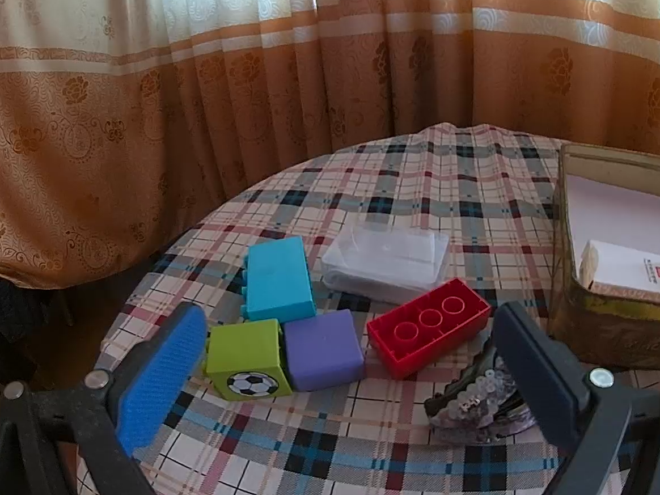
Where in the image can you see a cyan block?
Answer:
x=279, y=279
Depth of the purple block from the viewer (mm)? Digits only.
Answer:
169
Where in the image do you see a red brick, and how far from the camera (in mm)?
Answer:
x=430, y=326, 171 millimetres
